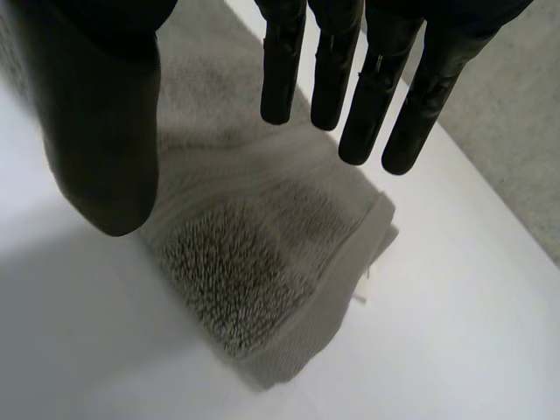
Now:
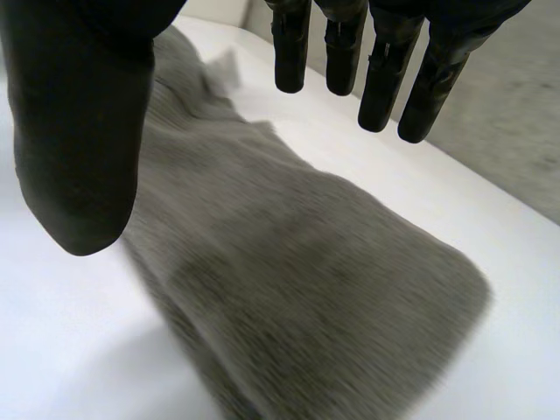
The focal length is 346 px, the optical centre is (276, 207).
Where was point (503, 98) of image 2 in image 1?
out of view
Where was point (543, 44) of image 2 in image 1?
out of view
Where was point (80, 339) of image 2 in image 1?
out of view
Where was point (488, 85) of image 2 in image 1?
out of view
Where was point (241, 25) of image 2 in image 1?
out of view
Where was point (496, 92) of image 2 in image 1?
out of view
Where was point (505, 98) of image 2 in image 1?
out of view
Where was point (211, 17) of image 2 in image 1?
out of view
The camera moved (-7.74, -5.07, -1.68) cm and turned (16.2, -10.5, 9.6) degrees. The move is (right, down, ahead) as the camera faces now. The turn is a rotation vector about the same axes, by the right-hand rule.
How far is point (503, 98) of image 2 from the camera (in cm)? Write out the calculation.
Same point in image 1: out of view, so can't triangulate
Estimated depth ≈ 58.1 cm
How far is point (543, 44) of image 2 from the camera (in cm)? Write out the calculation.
Same point in image 1: out of view, so can't triangulate
Estimated depth ≈ 53.2 cm
